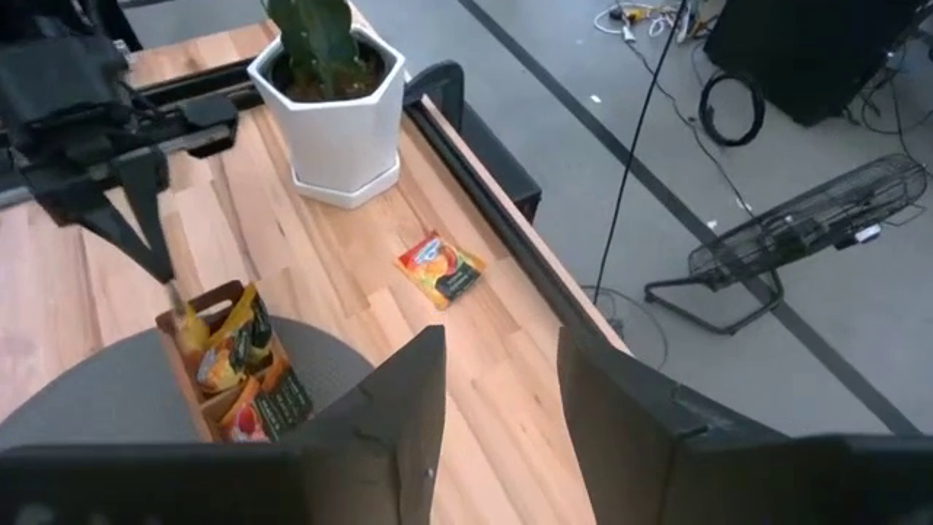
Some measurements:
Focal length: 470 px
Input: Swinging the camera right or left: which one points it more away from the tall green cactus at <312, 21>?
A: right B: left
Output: A
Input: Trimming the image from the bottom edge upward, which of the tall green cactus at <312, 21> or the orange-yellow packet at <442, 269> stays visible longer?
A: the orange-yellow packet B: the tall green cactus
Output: B
